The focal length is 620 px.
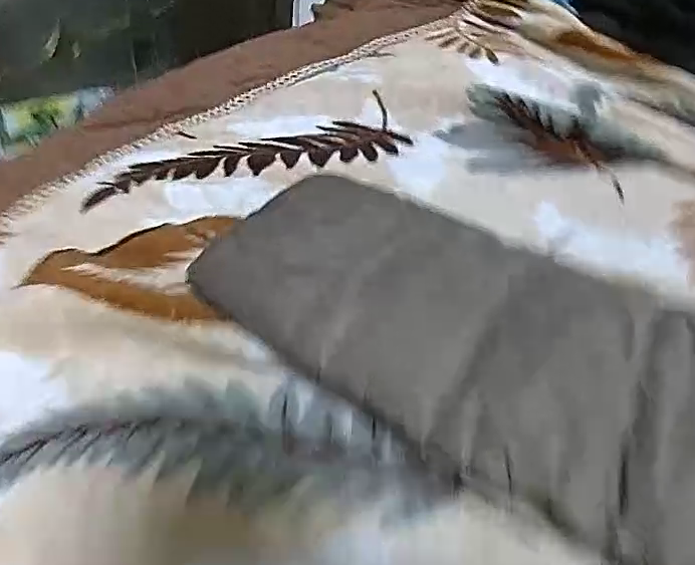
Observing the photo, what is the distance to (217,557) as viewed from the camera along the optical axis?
0.21 metres

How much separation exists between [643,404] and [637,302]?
0.07 meters

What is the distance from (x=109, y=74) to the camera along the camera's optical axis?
2.703 feet

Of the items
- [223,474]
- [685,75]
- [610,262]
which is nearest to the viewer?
[223,474]

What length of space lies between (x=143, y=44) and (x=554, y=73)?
0.61m

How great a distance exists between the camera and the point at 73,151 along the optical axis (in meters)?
0.44

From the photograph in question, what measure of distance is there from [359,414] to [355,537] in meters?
0.06

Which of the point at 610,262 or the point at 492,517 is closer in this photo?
the point at 492,517

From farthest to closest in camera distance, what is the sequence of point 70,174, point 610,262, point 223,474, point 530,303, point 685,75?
1. point 685,75
2. point 70,174
3. point 610,262
4. point 530,303
5. point 223,474

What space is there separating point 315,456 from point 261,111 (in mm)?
310

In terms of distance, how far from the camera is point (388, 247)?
0.30 m

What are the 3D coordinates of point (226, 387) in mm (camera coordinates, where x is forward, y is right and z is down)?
(270, -54, 45)

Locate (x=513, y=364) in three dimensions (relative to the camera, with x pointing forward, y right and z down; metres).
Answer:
(0.249, 0.069, 0.033)

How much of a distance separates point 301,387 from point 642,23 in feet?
1.82

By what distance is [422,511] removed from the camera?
226mm

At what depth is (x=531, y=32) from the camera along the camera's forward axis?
1.900ft

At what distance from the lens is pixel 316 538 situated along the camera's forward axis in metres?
0.21

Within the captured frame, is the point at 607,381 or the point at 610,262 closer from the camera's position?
the point at 607,381

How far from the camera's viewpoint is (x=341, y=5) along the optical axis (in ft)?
2.11

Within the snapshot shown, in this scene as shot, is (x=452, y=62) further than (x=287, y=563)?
Yes

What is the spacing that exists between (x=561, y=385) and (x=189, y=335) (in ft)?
0.57

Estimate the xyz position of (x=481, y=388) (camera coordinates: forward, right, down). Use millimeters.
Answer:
(244, 54, 43)

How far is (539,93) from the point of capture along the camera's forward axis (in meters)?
0.48
